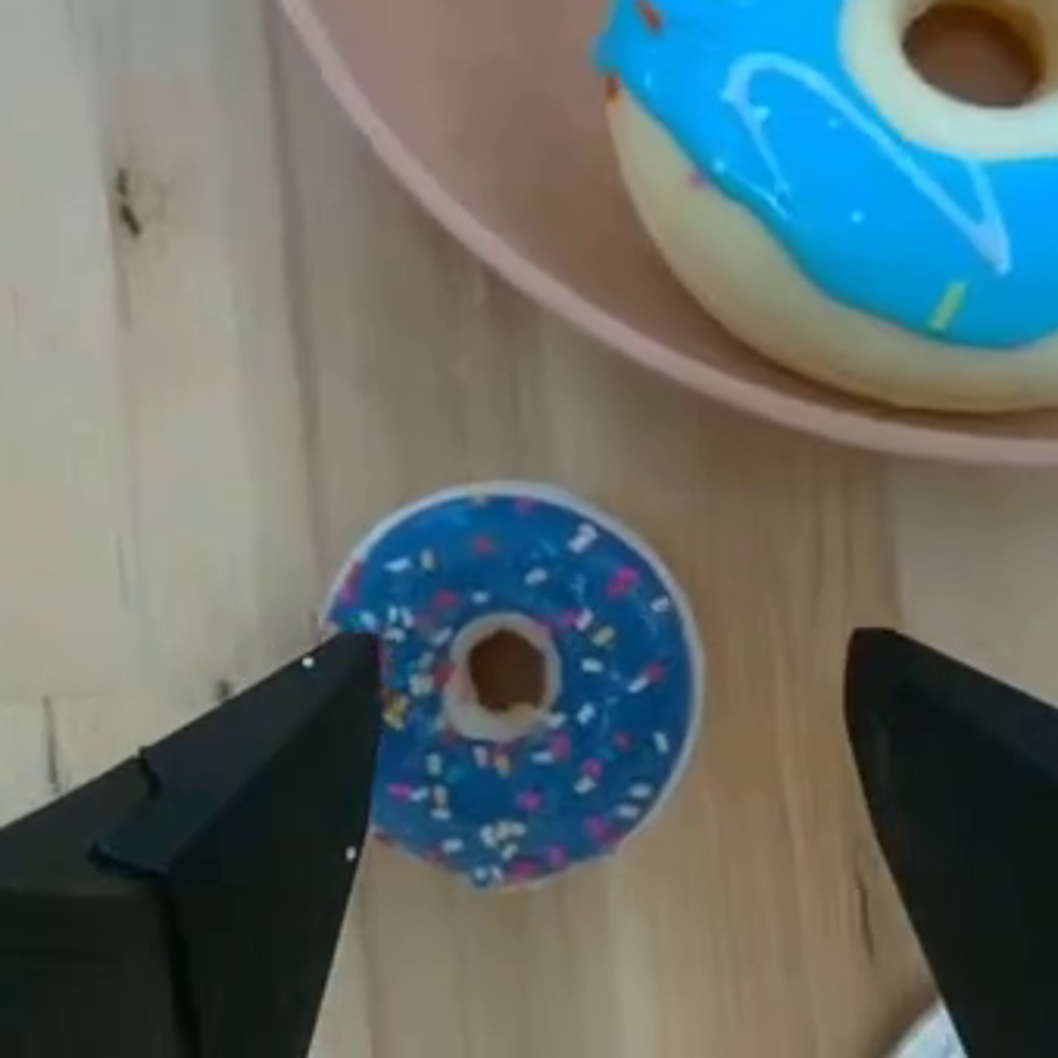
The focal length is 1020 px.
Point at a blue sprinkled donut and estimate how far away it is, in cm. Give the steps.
Pixel: (516, 788)
Edge pixels: (476, 487), (568, 866)
Span in the image = √((568 − 476)² + (866 − 487)²) = 390 px
Real span ≈ 4.4 cm
Distance = focal length × real span ÷ span in the image = 1020 × 4.4 ÷ 390 = 11.5 cm
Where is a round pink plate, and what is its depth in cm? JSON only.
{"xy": [447, 23], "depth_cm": 12.8}
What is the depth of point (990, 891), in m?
0.079
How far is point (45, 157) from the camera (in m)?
0.145
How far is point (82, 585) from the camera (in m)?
0.141
